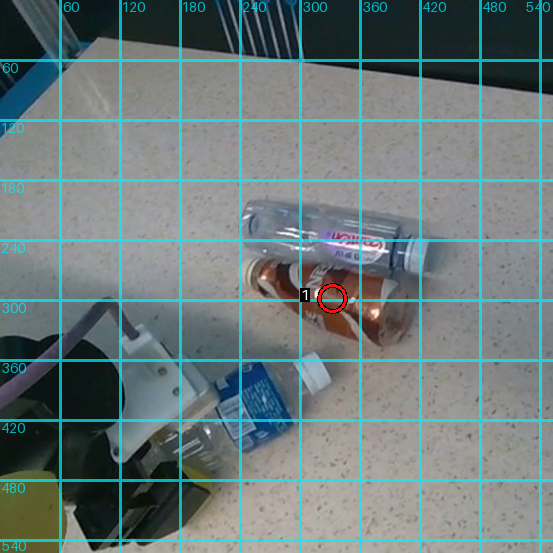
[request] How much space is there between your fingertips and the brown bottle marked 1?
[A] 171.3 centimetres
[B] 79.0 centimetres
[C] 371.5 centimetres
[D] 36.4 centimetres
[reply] [D]
